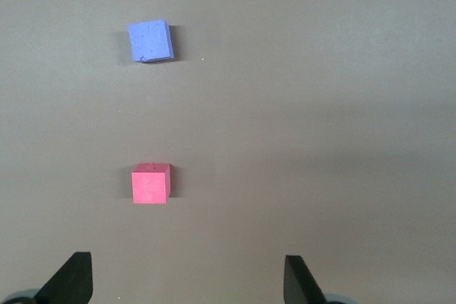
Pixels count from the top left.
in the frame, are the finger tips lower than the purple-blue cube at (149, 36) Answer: Yes.
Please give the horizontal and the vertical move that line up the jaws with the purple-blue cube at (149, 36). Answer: Left by 3.4 inches; up by 8.4 inches.
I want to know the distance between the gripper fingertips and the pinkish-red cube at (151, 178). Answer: 16.7 inches.
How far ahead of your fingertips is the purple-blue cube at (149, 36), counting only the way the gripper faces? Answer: 15.1 inches.
